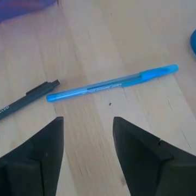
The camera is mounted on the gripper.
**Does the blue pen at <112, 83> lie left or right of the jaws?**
right

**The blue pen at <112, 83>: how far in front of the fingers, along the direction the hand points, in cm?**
10.0

